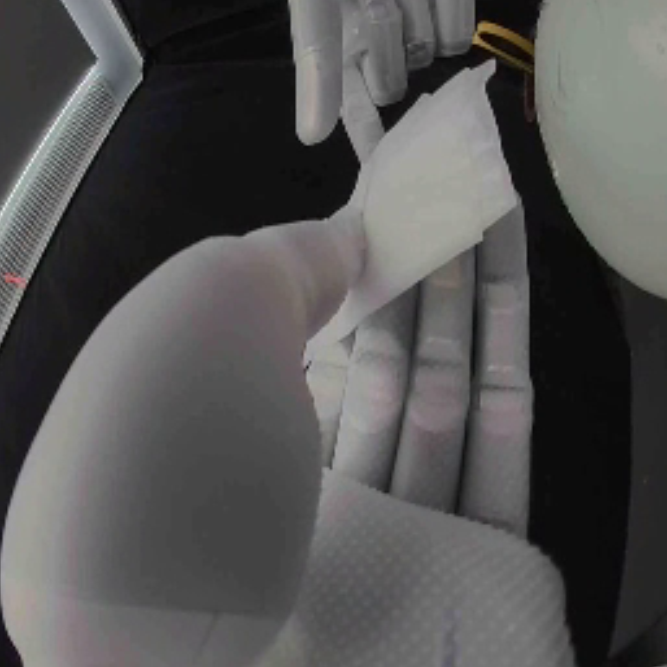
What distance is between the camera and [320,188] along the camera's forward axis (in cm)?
87.6

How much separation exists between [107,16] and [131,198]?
0.860m

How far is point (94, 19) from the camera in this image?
42.72 inches

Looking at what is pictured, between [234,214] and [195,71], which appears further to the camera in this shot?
[195,71]

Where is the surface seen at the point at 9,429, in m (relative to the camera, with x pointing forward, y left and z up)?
(0.853, 1.095, -0.302)

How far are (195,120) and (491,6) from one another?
107.3cm

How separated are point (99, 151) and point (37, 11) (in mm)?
610

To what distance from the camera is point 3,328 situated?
1.029m

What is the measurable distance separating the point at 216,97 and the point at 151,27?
0.621 meters

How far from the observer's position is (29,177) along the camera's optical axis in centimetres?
102.8

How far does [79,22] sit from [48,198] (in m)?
0.681

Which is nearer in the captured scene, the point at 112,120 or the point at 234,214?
the point at 234,214

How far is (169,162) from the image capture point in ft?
3.582

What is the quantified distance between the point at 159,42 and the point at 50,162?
2.360 ft

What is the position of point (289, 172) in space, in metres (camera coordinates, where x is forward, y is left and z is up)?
(0.919, 0.114, 0.354)

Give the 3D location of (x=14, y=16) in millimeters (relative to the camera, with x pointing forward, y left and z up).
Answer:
(757, 1209, 1013)

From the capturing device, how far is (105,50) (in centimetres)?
119.0

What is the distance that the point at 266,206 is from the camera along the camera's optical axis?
89.8cm

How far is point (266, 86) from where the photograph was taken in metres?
1.088

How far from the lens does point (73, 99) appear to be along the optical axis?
1.128 metres
